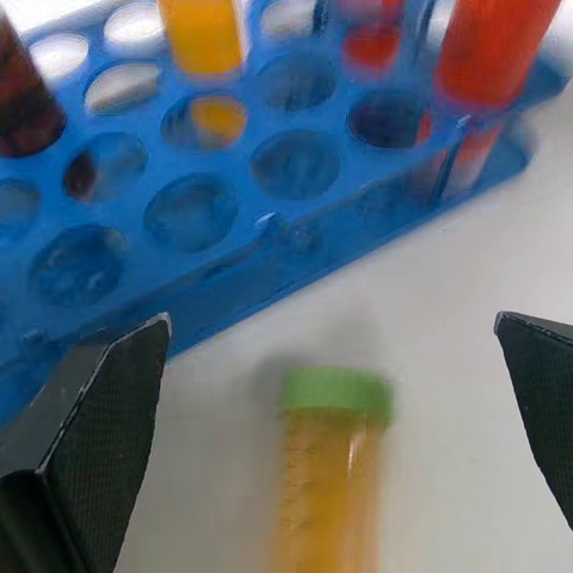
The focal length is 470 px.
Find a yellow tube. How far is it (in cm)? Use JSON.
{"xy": [336, 408], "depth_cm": 12.7}
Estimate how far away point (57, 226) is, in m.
0.148
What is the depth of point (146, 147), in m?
0.161
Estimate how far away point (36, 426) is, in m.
0.061
